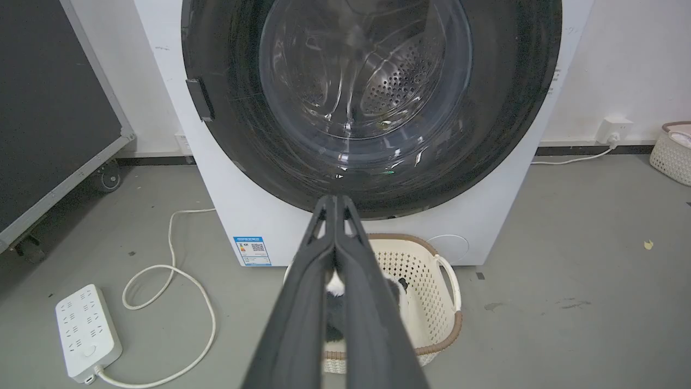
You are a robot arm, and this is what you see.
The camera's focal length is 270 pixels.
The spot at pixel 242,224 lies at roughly 584 millimeters from the camera.
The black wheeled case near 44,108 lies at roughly 729 millimeters from the camera.
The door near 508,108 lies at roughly 364 millimeters from the camera.
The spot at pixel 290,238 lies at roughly 607 millimeters from the camera.
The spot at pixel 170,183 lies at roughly 1063 millimeters from the camera.
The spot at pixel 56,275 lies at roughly 731 millimeters from the camera.
